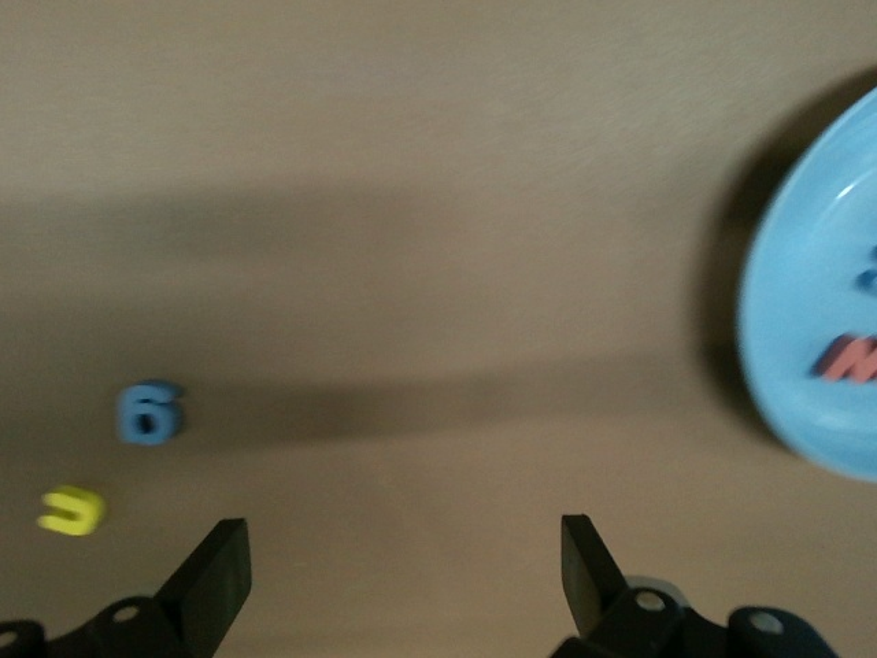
gripper lateral delta to the red letter at x=853, y=361 (cm; count right as positive): 21.2
the red letter at x=853, y=361 up/down from approach axis (gripper frame) (cm; count down as positive): -3.4
forward gap from the jaw tips along the gripper's axis to the red letter at x=853, y=361 (cm): 9.4
